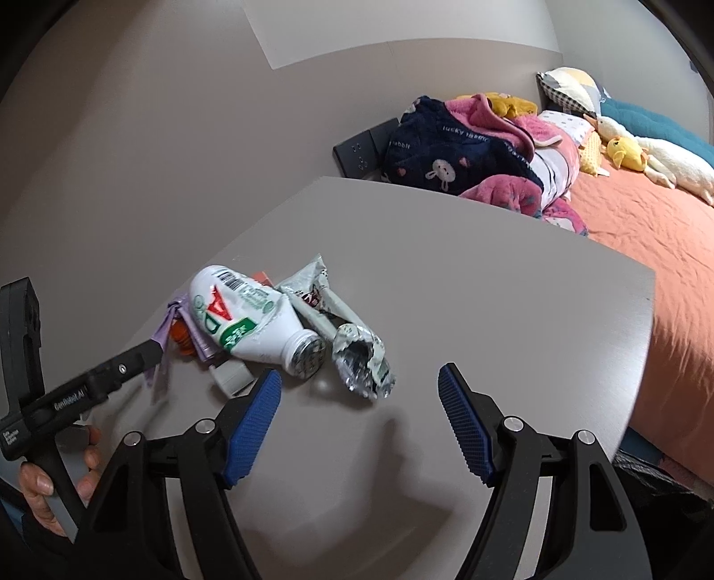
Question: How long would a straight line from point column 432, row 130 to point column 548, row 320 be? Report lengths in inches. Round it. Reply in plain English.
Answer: About 16 in.

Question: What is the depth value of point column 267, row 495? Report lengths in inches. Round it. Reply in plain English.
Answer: Approximately 5 in.

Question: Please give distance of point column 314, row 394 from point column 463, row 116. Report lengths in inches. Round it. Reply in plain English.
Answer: Roughly 19 in.

